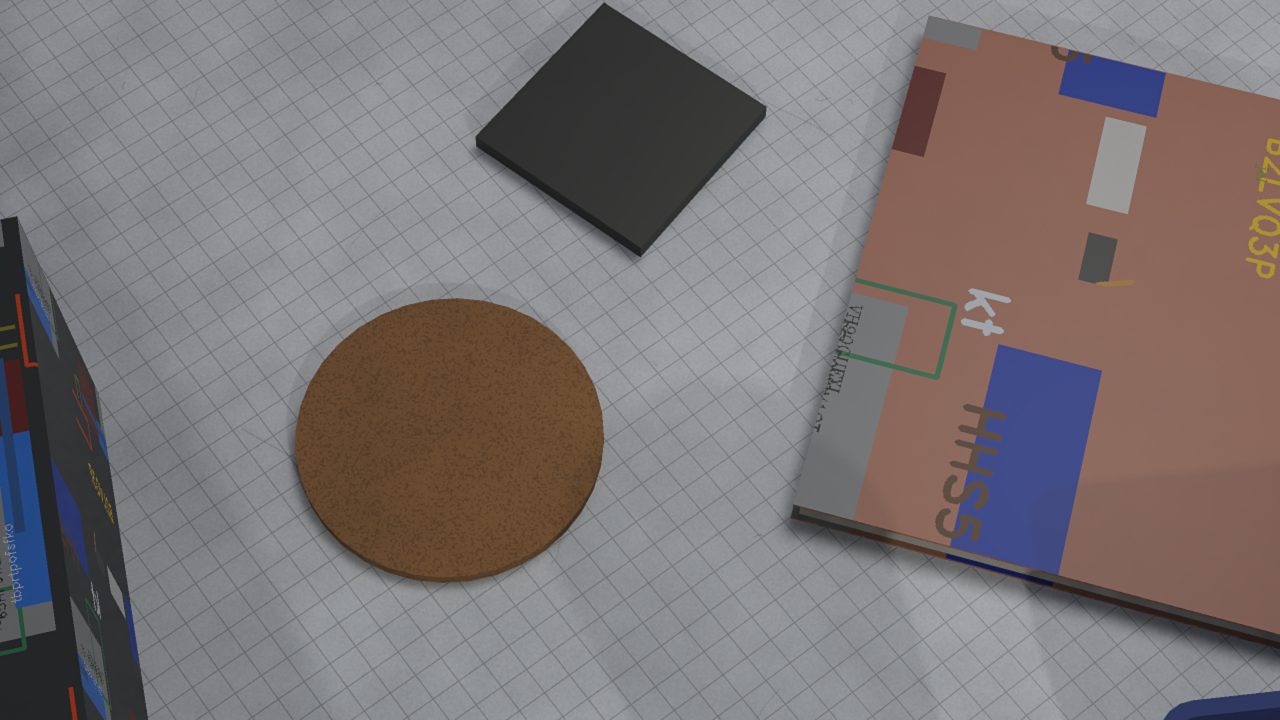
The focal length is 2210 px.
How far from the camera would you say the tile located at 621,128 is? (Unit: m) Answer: Approximately 0.661 m.
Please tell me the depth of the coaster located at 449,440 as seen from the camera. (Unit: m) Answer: Approximately 0.615 m.
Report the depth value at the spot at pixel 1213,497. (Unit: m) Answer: Approximately 0.604 m.
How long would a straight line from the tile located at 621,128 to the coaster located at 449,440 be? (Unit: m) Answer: Approximately 0.113 m.
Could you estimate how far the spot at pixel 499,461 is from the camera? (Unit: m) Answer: Approximately 0.612 m.
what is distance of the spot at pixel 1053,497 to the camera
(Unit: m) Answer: Approximately 0.604 m.
